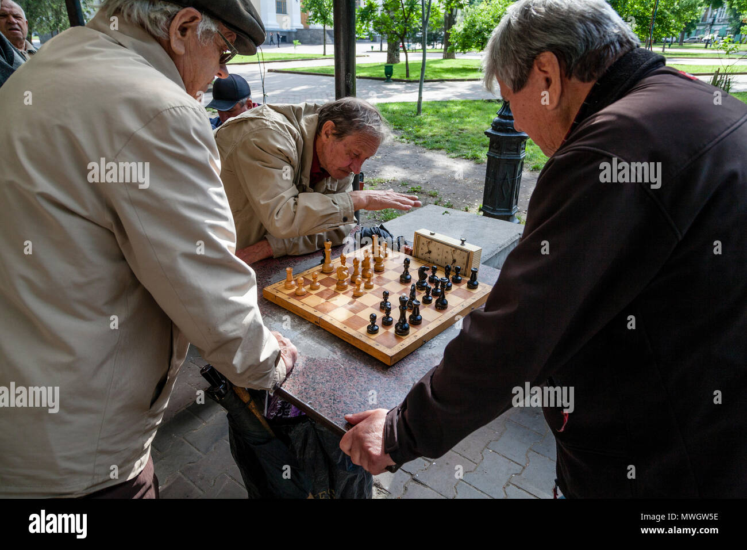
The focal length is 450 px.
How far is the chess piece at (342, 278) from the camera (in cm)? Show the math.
Opposite edges: (342, 266), (341, 290)
True size ≈ 12.9 cm
Apparent size = √((342 - 341)² + (290 - 266)²) = 24 px
Depth = focal length · true size / apparent size = 450 · 12.9 / 24 = 241.9 cm
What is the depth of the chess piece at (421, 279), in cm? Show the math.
Opposite edges: (422, 265), (421, 290)
True size ≈ 12.6 cm
Apparent size = √((422 - 421)² + (290 - 265)²) = 25 px
Depth = focal length · true size / apparent size = 450 · 12.6 / 25 = 226.8 cm
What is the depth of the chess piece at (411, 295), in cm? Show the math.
Opposite edges: (415, 284), (409, 309)
True size ≈ 11.9 cm
Apparent size = √((415 - 409)² + (309 - 284)²) = 26 px
Depth = focal length · true size / apparent size = 450 · 11.9 / 26 = 206.0 cm
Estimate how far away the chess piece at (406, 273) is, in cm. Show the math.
Opposite edges: (405, 257), (405, 283)
True size ≈ 13.4 cm
Apparent size = 283 - 257 = 26 px
Depth = focal length · true size / apparent size = 450 · 13.4 / 26 = 231.9 cm
